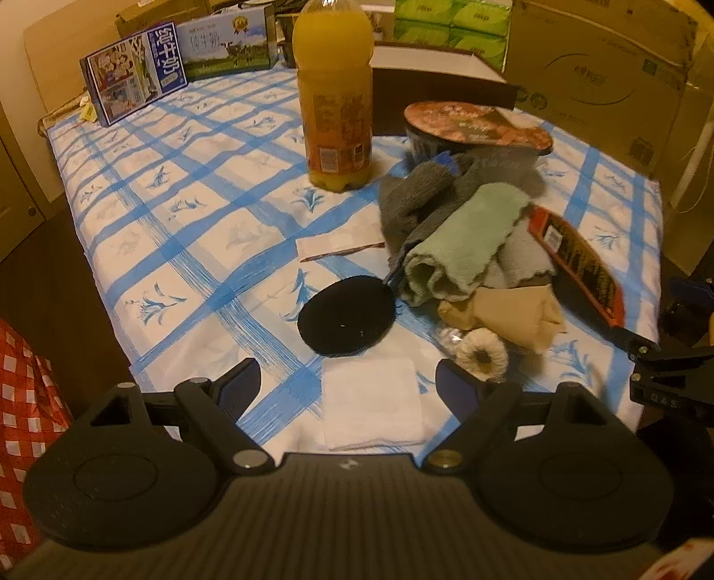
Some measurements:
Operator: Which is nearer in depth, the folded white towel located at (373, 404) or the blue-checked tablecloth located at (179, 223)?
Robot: Closer: the folded white towel
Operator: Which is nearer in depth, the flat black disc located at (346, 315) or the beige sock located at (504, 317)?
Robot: Closer: the beige sock
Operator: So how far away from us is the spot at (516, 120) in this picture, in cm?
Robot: Its depth is about 39 cm.
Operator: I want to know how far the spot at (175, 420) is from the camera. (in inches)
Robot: The camera is 3 in from the spot at (175, 420).
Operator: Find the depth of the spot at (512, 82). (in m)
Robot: Roughly 0.59 m.
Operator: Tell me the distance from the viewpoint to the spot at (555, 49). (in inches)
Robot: 18 in or so.
